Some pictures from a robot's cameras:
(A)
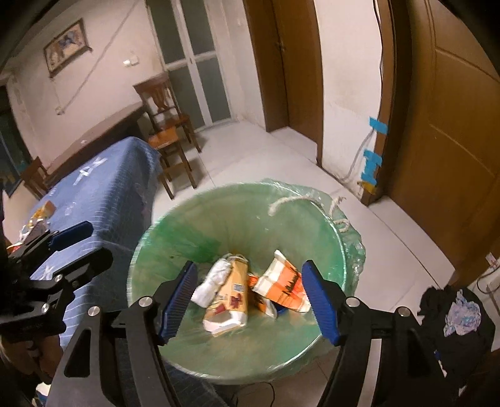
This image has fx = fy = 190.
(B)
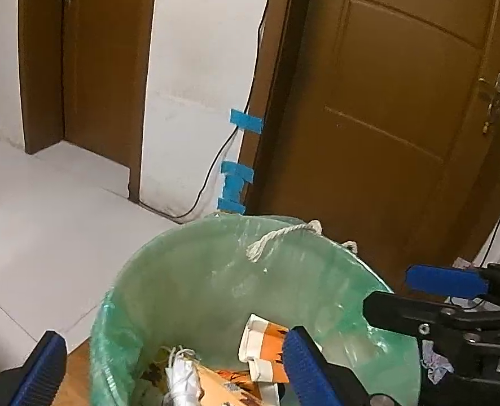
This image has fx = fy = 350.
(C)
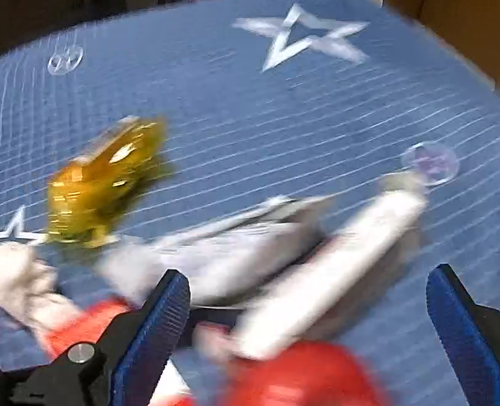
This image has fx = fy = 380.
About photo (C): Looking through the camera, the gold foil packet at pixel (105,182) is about 23.1 cm away.
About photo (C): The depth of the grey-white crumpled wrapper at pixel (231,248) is 18.3 cm.
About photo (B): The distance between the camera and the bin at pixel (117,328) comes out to 21.4 cm.
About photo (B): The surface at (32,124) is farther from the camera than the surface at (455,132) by 64.5 cm.
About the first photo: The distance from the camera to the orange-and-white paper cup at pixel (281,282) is 27.2 cm.
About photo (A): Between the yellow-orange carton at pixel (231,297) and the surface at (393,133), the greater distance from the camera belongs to the surface at (393,133).
